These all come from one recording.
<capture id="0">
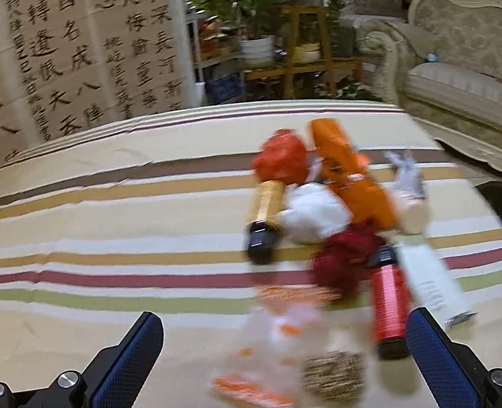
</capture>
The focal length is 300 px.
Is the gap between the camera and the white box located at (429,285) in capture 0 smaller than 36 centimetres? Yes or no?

Yes.

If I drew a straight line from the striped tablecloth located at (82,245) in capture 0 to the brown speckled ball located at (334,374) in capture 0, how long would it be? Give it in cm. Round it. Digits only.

23

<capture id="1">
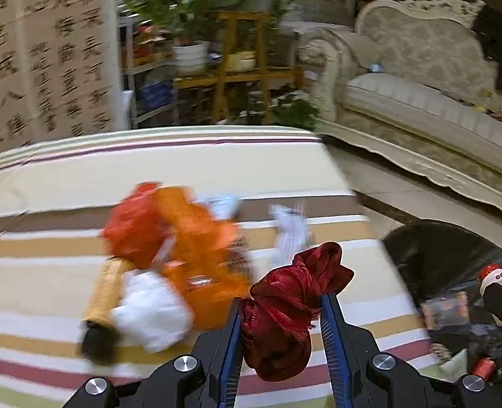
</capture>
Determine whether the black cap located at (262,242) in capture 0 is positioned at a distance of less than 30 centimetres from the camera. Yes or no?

Yes.

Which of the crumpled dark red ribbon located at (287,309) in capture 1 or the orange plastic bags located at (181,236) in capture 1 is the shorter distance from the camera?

crumpled dark red ribbon

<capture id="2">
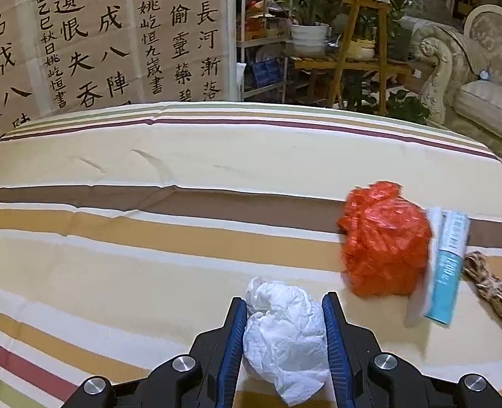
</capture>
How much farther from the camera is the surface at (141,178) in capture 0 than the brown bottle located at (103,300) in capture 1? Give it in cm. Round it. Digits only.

15

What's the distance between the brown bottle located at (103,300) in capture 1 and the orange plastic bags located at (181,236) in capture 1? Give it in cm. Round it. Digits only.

7

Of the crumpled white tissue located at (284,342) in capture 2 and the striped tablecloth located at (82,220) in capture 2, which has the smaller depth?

crumpled white tissue

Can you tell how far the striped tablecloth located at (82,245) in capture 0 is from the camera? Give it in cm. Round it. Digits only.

24

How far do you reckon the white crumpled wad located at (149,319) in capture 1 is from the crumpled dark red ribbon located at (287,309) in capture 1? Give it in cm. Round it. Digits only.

8

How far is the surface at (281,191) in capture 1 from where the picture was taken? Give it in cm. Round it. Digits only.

29

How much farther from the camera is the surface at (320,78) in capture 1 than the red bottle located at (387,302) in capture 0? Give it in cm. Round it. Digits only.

141

